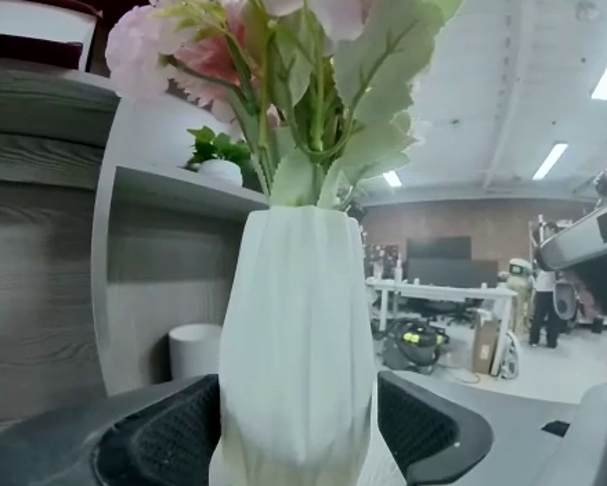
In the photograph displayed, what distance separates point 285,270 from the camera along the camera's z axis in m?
0.07

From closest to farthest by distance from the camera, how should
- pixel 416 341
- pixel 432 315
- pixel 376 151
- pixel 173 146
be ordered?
pixel 376 151
pixel 173 146
pixel 416 341
pixel 432 315

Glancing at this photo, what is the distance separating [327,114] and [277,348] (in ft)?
0.30

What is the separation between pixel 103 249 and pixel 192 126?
0.28 m

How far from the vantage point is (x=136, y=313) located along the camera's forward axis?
22.7 centimetres

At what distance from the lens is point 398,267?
2.34 metres

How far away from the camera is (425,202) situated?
4.20 meters

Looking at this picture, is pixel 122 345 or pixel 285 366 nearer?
pixel 285 366

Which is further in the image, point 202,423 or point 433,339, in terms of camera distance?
point 433,339

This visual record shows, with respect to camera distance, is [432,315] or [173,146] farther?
[432,315]

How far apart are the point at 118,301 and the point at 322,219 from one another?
0.962 ft

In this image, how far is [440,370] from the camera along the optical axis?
191.9cm

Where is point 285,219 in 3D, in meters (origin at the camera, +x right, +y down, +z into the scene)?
(-0.007, -0.009, 0.080)

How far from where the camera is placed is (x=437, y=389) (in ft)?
0.17

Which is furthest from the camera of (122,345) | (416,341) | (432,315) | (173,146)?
(432,315)

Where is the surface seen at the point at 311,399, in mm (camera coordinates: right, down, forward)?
(3, 49, 55)

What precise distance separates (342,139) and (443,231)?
4859mm

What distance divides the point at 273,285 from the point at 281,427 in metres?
0.05

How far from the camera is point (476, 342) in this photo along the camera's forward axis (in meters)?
1.71

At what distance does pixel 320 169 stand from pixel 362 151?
2.0cm

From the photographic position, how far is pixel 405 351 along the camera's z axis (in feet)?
5.24

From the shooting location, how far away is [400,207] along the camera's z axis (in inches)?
173.83

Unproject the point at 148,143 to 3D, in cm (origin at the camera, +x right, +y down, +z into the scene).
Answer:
(-22.5, -15.5, 25.8)
